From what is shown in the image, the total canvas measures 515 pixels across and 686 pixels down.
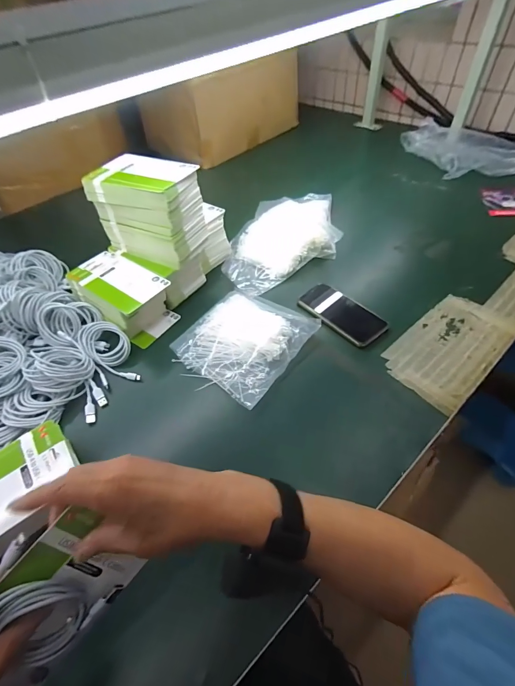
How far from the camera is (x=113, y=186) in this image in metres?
0.57

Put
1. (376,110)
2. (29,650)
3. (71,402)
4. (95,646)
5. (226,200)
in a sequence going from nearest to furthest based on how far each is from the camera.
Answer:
(29,650), (95,646), (71,402), (226,200), (376,110)

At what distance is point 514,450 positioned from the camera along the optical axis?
1034 mm

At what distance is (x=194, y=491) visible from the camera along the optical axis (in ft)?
0.91

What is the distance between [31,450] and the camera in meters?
0.43

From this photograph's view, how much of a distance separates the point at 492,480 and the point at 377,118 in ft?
4.32

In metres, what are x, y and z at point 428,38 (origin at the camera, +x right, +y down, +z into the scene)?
(0.519, -0.931, 1.041)

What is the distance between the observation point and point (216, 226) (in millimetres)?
701

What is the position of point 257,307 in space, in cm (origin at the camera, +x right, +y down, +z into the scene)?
(-0.2, -6.8, 65.0)

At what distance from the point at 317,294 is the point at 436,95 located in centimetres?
97.1

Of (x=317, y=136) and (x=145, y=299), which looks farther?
(x=317, y=136)

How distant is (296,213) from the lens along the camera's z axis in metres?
0.80

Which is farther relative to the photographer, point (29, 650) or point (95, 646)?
point (95, 646)

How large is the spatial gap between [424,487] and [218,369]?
2.122ft

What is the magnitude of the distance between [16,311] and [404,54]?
136.8 centimetres

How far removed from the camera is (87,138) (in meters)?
0.92

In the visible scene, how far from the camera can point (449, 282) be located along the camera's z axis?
757 millimetres

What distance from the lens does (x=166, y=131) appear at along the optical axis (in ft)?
3.39

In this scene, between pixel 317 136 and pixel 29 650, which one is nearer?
pixel 29 650

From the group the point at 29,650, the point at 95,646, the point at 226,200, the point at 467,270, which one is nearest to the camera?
the point at 29,650

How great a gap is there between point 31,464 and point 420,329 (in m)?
0.62

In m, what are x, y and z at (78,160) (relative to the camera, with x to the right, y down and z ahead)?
(-0.524, -0.531, 0.950)

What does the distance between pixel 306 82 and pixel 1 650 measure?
6.107 ft
